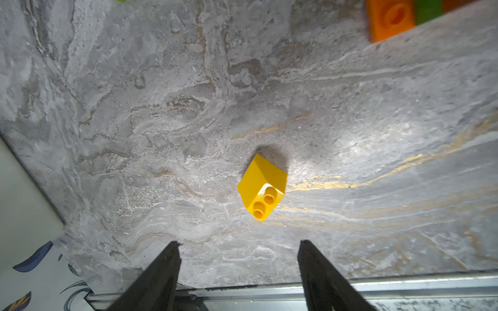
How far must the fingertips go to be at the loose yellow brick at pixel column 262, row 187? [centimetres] ~4.4 centimetres
